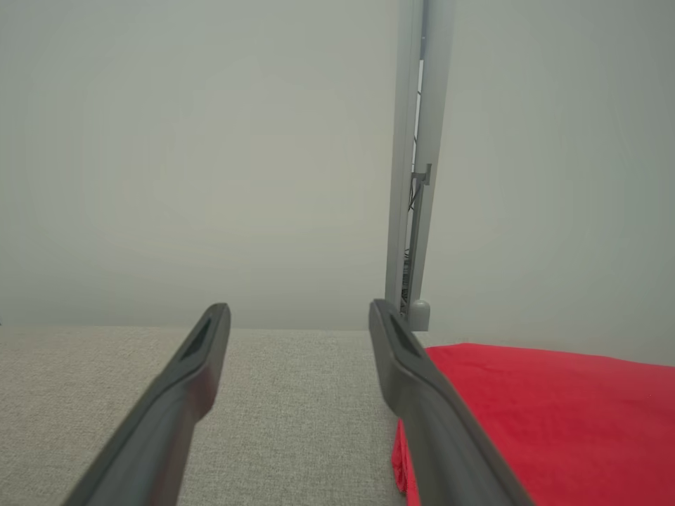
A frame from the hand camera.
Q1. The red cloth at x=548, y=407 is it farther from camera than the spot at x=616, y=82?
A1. No.

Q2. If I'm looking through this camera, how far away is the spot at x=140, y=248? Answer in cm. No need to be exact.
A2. About 64 cm.

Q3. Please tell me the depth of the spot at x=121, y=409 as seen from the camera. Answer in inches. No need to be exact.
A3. About 11 in.

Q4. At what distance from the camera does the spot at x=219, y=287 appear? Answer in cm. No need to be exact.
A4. About 67 cm.

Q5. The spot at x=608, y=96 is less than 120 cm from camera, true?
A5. Yes.

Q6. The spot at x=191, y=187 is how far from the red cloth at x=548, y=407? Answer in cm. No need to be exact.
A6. About 58 cm.

